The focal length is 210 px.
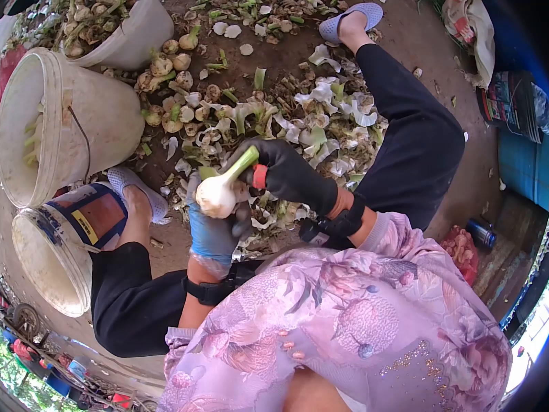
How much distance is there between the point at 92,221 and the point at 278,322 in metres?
0.484

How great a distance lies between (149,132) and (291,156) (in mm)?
476

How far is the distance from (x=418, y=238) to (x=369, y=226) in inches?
3.35

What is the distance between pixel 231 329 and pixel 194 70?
59.2cm

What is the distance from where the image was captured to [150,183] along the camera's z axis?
1.816 feet

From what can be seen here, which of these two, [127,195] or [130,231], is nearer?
[130,231]

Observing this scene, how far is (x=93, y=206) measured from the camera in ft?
1.287

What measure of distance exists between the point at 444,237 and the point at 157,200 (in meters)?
1.164

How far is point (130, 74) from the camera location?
414 millimetres

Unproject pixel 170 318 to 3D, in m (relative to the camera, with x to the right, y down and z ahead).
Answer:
(-0.162, 0.183, 0.272)

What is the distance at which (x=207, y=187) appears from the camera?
0.241 metres

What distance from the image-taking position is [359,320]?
0.162m

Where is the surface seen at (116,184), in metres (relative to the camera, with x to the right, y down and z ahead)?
(-0.468, -0.066, 0.494)

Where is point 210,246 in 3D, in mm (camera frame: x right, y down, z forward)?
(-82, 52, 257)

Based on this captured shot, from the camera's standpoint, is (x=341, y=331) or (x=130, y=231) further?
(x=130, y=231)

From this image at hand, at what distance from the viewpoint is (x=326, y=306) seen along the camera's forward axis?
0.192 metres

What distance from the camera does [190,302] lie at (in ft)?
0.905

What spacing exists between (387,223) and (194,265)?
26.9 cm

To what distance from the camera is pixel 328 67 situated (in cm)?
48.9

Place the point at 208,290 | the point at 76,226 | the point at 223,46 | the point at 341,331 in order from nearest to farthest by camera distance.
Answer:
the point at 341,331
the point at 208,290
the point at 76,226
the point at 223,46

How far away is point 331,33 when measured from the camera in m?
0.400

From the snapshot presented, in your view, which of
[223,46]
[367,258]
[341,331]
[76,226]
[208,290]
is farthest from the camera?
[223,46]

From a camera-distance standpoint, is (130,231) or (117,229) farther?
(117,229)
